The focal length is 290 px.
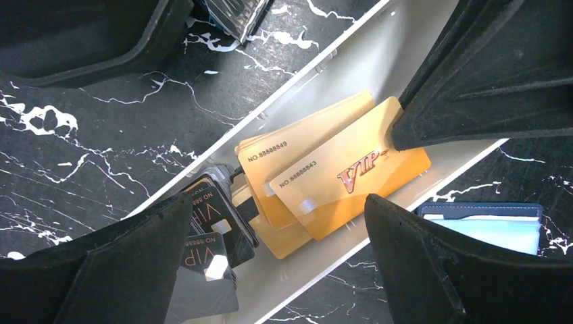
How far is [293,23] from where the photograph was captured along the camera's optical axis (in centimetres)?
21.9

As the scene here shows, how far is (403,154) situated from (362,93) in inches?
1.73

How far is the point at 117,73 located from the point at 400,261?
140mm

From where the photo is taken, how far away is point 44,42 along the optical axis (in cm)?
10.1

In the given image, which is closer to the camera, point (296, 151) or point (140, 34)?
point (140, 34)

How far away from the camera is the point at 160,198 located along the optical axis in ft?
0.55

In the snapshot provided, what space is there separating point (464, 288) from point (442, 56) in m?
0.11

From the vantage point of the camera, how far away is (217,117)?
0.23 m

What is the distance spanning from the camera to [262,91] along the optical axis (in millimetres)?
227

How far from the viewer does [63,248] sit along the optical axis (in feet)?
0.26

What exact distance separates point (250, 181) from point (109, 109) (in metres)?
0.14

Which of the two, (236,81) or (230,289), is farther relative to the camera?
(236,81)

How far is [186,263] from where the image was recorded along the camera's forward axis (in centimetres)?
17.6

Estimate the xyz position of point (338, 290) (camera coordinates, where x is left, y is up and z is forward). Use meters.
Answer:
(-0.051, -0.112, 0.259)

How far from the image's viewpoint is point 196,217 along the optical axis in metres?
0.18

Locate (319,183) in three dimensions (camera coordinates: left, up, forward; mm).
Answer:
(-23, -12, 177)

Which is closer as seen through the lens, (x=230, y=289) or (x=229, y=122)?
(x=230, y=289)
